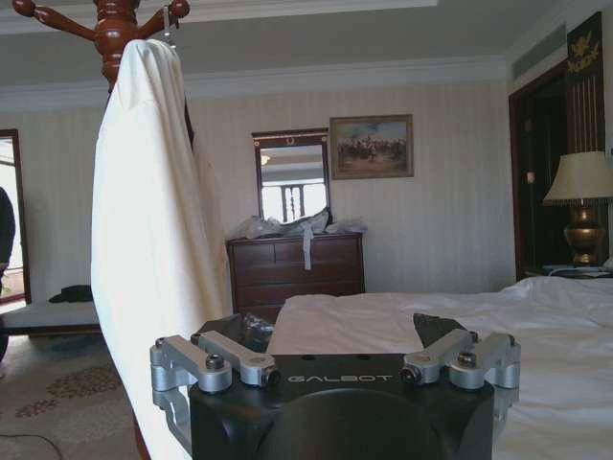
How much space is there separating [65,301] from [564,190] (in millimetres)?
4202

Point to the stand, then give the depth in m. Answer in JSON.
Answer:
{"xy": [115, 19], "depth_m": 0.691}

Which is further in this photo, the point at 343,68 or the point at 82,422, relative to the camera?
the point at 343,68

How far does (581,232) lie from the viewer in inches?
94.33

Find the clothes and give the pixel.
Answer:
(144, 240)

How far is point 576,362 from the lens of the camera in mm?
890

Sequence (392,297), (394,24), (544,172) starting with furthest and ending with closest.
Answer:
(544,172)
(394,24)
(392,297)

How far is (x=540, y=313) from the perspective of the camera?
52.51 inches

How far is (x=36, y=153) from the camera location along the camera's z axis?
379.0 centimetres

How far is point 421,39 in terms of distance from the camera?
3.263 metres

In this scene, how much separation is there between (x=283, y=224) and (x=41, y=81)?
2756mm

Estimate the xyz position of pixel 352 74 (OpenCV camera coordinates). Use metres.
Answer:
(0.438, -1.595, 3.727)

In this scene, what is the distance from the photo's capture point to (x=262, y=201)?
3.721 meters

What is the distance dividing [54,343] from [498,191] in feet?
14.857

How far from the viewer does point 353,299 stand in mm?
1765

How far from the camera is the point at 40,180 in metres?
3.797

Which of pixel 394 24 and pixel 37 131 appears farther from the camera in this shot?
pixel 37 131

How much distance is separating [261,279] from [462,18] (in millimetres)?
2677

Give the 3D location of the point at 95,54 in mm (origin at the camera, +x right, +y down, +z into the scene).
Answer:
(-1798, -1526, 3149)
